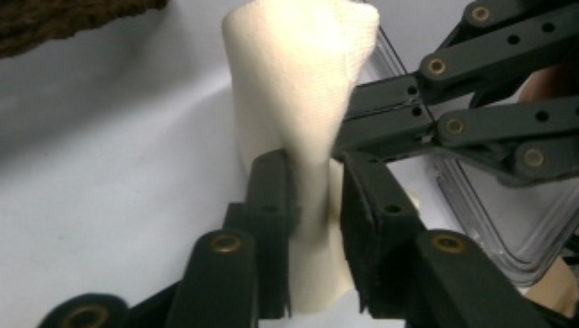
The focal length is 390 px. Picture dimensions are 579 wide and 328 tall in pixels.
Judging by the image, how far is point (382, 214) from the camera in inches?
2.69

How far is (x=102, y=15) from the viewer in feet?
0.390

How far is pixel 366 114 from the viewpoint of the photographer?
0.411 ft

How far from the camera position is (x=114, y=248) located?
0.118 metres

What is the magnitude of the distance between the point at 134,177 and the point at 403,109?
8.9 cm

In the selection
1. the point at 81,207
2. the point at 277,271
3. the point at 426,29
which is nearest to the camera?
the point at 277,271

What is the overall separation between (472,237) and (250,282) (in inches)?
6.33

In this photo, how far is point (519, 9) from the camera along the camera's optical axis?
0.122 metres

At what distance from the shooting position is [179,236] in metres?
0.127

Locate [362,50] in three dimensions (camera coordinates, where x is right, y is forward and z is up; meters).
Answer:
(0.016, 0.087, 0.026)

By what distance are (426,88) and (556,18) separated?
0.042m

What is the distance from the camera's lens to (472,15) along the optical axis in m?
0.126

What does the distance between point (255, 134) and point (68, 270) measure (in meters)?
0.069

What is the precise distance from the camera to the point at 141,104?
5.11 inches

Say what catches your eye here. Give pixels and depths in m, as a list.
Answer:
- cloth [293, 61]: 0.082 m

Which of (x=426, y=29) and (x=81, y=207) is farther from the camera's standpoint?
(x=426, y=29)

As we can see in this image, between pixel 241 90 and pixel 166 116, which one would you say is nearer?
pixel 241 90

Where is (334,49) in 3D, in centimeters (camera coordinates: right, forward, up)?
(0.9, 8.3, 2.5)
